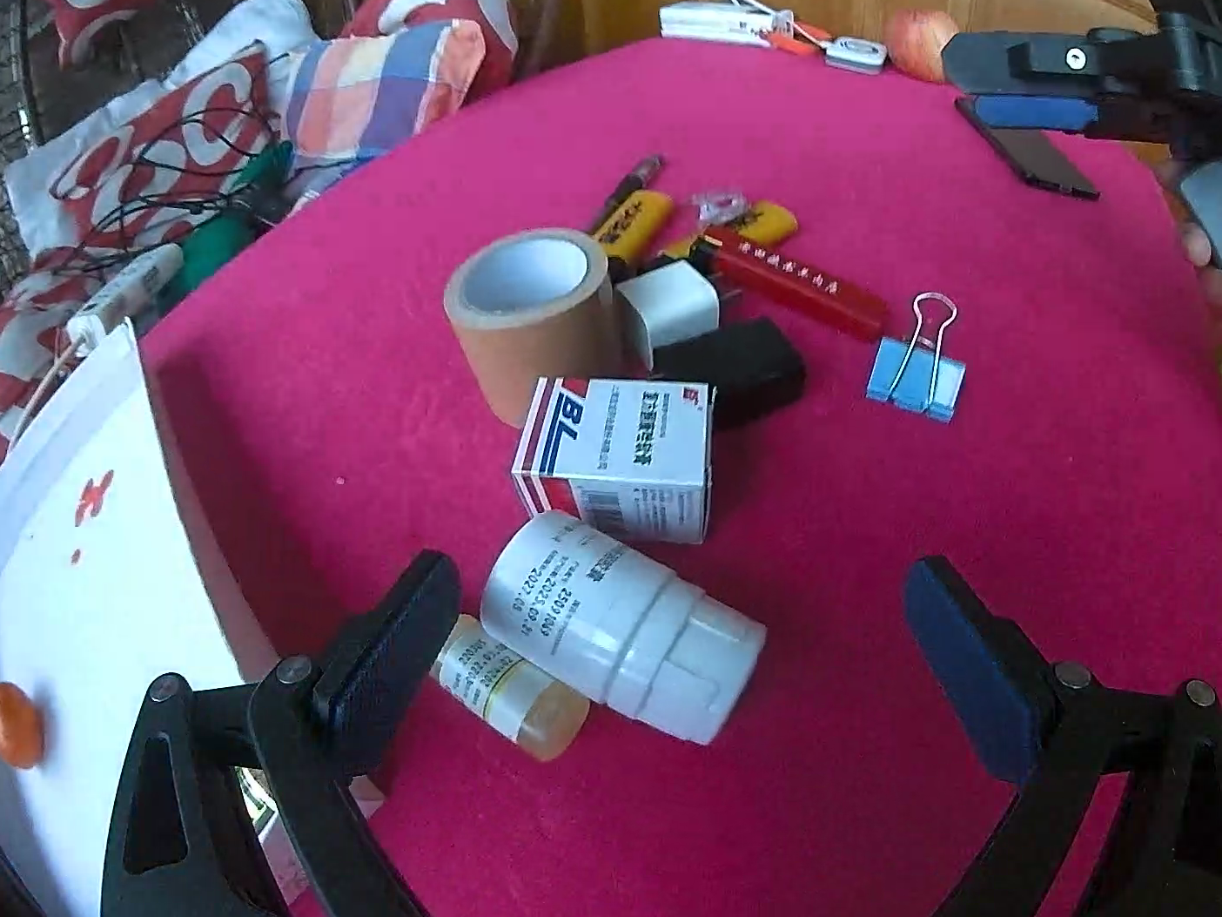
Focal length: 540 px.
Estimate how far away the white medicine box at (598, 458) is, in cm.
13.5
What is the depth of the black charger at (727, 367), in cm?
17.5
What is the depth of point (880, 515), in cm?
15.1
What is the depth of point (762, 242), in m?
0.23
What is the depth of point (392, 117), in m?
0.38
